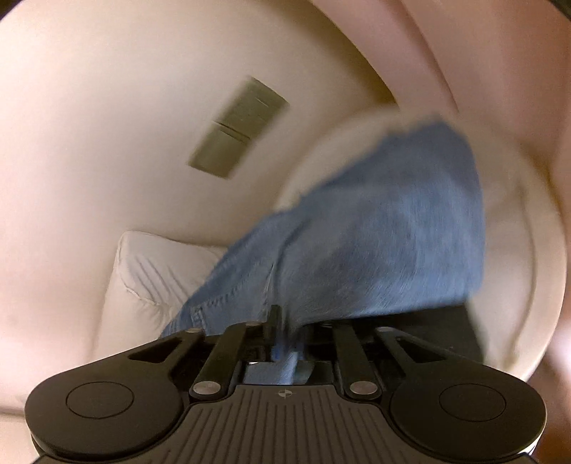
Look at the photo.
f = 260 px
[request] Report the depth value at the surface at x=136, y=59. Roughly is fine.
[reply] 0.27 meters
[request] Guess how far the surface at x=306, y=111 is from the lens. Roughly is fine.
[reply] 0.46 meters
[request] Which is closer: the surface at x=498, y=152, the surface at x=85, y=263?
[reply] the surface at x=498, y=152
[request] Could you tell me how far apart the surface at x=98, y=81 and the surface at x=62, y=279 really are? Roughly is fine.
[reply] 0.54 meters
